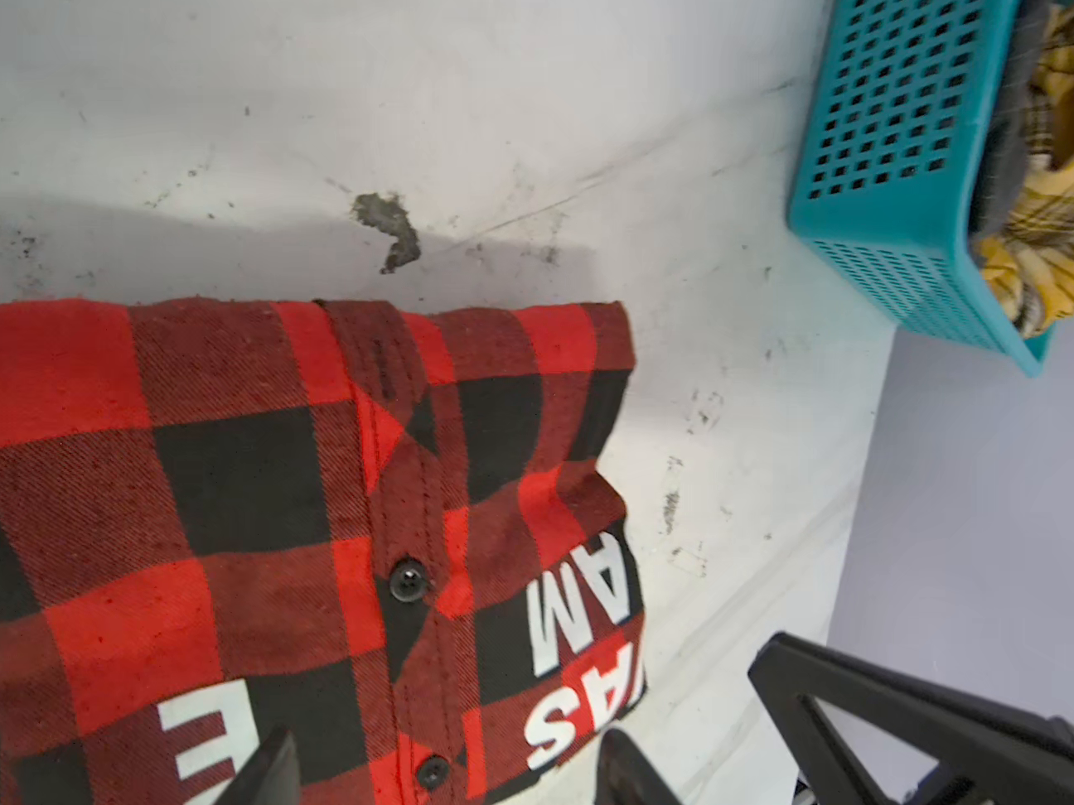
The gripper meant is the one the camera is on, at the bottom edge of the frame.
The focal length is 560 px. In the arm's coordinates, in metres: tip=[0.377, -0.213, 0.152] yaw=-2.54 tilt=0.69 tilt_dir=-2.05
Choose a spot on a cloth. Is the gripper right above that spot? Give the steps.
Cloth: pixel (172, 478)
Going straight down, the gripper lands at: (271, 587)
Offset right in the image ≈ -0.024 m
Offset up in the image ≈ 0.034 m
Image right, in the arm's axes = (cos(yaw), sin(yaw)) = (cos(-2.54), sin(-2.54)) = (-0.824, -0.566)
Image up, in the arm's axes = (-sin(yaw), cos(yaw)) = (0.566, -0.824)
Move = offset right × image right + offset up × image up = -0.024 × (-0.824, -0.566) + 0.034 × (0.566, -0.824) = (0.039, -0.014) m
Goal = tip + move = (0.377, -0.213) + (0.039, -0.014) = (0.416, -0.227) m
Distance to move = √(0.039² + (-0.014)²) = 0.041 m
Lined up (within 0.02 m)? 0.041 ≥ 0.02, so no
